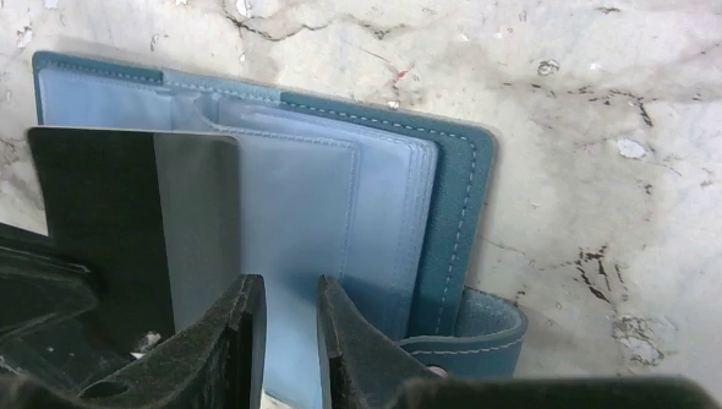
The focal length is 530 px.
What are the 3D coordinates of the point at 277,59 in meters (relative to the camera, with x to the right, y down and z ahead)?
(-0.023, -0.040, 0.145)

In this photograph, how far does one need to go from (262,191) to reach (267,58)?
0.122 ft

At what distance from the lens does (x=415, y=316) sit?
141 mm

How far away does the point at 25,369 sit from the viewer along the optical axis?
270 mm

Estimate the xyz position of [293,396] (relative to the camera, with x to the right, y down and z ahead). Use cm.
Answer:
(-2.3, 6.5, 17.6)

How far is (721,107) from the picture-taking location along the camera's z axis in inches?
4.12

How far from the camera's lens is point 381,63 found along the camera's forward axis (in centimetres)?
13.2

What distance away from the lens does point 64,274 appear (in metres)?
0.14

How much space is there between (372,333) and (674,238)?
0.07 m

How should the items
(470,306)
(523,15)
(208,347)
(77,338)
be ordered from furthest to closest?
1. (77,338)
2. (470,306)
3. (523,15)
4. (208,347)

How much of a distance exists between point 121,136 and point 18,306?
0.205 ft

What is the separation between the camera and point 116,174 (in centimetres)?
13.4

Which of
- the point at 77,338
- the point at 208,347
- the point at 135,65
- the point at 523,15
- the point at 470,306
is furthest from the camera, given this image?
the point at 77,338

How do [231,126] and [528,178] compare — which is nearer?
[528,178]

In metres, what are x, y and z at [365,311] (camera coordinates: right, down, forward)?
(0.001, 0.029, 0.146)

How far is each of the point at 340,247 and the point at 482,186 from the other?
0.04 meters

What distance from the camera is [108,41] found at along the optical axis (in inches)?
6.84

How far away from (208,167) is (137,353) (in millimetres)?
70

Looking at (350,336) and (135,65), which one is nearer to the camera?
(350,336)

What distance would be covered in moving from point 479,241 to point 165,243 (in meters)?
0.09

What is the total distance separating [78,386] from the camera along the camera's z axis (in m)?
0.25

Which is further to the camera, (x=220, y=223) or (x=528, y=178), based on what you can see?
(x=220, y=223)

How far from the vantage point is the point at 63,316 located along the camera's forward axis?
5.93 inches
